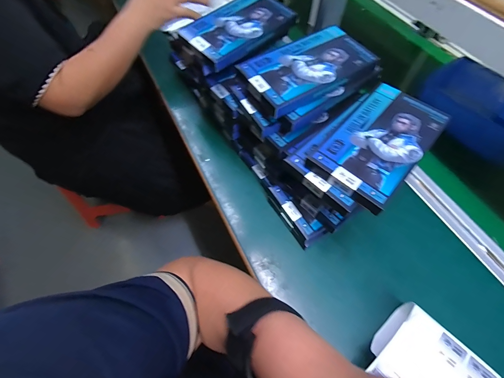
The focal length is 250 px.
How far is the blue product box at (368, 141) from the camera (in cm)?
29.8
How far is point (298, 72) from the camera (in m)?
0.33
